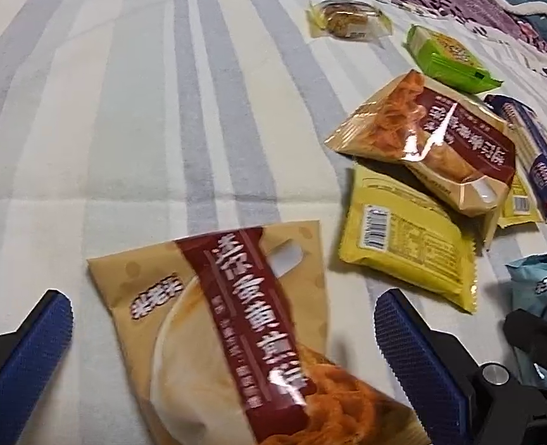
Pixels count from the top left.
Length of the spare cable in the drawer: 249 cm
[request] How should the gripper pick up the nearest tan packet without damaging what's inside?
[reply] Grip gently, don't crush it
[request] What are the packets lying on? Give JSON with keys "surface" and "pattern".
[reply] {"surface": "cloth", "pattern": "striped"}
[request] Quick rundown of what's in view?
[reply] Two tan and maroon snack packets, some yellow, green, blue and clear packets, a striped cloth and two dark gripper fingers.
[request] What's the camera's distance to the spot at pixel (x=328, y=396)? I need it in cm. Answer in JSON.
[reply] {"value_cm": 9.1}
[request] What's the z-distance of the tan waffle snack bag @ (x=256, y=380) from the camera? I need it in cm. Answer in JSON.
[reply] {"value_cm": 9.1}
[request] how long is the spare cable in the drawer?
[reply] 249 cm
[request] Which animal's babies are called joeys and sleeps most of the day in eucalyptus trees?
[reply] The koala
